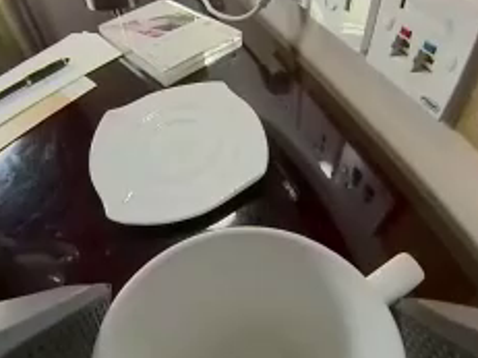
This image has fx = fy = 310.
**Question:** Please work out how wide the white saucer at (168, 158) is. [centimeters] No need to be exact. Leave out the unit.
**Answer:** 14

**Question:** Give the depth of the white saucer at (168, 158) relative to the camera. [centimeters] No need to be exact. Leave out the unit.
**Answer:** 24

